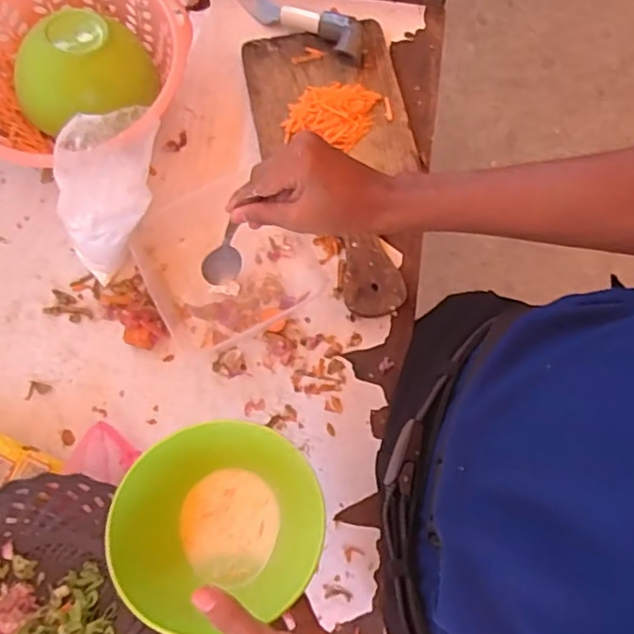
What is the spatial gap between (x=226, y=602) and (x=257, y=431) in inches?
5.02

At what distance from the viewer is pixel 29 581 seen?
55.1 cm

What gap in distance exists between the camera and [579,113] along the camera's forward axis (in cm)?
158.4

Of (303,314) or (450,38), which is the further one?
(450,38)

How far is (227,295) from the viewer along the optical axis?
646 millimetres

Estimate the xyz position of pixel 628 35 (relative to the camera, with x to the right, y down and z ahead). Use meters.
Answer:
(0.805, -0.727, 1.593)

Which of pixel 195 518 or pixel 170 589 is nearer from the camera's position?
pixel 170 589

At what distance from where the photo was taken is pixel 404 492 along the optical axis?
0.413 m

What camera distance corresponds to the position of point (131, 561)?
424 mm

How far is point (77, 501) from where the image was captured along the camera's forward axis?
22.43 inches

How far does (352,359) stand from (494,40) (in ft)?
4.380

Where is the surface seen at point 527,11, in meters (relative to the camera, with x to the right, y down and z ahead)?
(0.569, -0.828, 1.667)

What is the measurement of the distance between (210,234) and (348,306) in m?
0.171

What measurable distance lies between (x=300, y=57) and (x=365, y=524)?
518 millimetres

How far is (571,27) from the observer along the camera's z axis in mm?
1630

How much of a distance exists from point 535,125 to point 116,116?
1.330 m

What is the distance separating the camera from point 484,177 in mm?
445

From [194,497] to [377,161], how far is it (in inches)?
15.79

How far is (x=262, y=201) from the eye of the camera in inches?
19.34

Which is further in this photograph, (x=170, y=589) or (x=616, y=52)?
(x=616, y=52)

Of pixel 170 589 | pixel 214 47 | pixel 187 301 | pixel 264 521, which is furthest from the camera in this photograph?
pixel 214 47

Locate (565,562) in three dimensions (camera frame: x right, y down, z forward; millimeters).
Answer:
(105, 104, 260)

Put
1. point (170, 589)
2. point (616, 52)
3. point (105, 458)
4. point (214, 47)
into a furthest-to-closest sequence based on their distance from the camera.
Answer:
point (616, 52) > point (214, 47) > point (105, 458) > point (170, 589)
